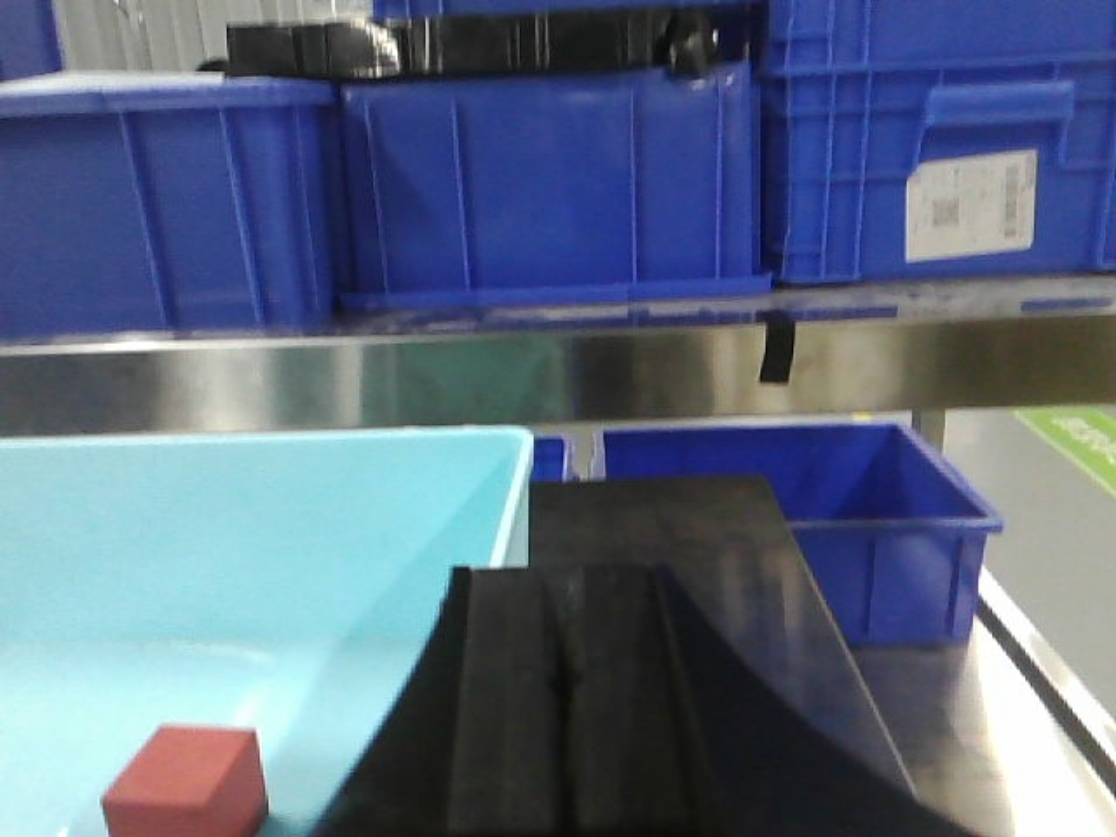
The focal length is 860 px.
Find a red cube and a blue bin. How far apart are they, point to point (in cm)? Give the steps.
Red cube: pixel (192, 783), depth ≈ 26.4 cm
Blue bin: pixel (912, 571), depth ≈ 93.8 cm
Gap across the image ≈ 49.9 cm
Depth gap = 93.8 - 26.4 = 67.4 cm
Distance = √(gap across the image² + depth gap²) = √(49.9² + 67.4²) = 83.9 cm
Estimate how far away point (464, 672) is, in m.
0.092
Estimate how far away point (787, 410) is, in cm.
53.5
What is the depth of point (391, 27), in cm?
66.9
